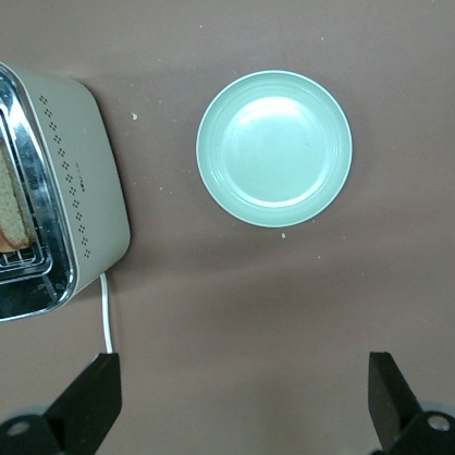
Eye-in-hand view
**Viewing the camera frame correctly, on which side of the gripper is the toaster, right or left?
1: right
2: left**
2

**If the toaster were pushed directly toward the centre of the photo, which way would it move in the image, left or right?
1: right
2: left**
1

